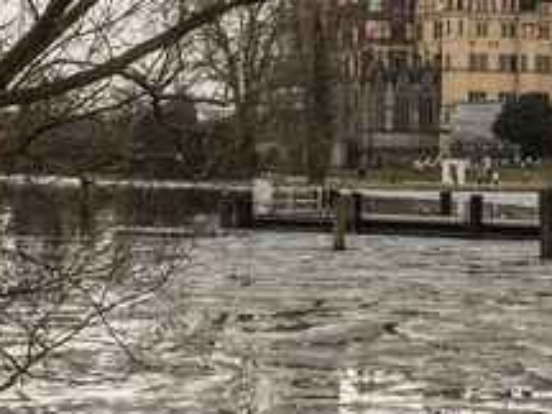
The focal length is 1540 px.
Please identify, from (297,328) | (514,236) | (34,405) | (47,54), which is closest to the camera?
(47,54)

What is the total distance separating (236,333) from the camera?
20.6m

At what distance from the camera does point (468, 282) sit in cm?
2959

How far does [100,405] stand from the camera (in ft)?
48.0

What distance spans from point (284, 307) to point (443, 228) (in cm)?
2327

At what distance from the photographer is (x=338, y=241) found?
134ft

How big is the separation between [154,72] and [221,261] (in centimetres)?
2600

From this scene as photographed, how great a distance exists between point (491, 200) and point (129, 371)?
51.8 m

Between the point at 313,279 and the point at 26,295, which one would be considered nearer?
the point at 26,295

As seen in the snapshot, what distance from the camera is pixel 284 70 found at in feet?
46.0

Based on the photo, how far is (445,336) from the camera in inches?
802

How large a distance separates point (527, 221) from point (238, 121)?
41842 mm

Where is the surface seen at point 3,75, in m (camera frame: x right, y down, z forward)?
(-1.43, -0.69, 8.08)

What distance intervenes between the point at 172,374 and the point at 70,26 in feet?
29.1

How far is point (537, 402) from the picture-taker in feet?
48.2

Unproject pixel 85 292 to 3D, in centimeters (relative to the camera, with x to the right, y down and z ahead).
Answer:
(-105, 47, 862)

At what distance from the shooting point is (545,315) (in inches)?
916

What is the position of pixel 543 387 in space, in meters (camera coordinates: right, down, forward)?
(2.72, 1.83, 15.73)

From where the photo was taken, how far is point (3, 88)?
8185 mm

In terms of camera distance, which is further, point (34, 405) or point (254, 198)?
point (254, 198)

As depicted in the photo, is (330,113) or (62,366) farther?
(330,113)

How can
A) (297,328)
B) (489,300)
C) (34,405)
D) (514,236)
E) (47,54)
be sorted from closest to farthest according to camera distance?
(47,54) < (34,405) < (297,328) < (489,300) < (514,236)

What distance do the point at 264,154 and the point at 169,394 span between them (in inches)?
145
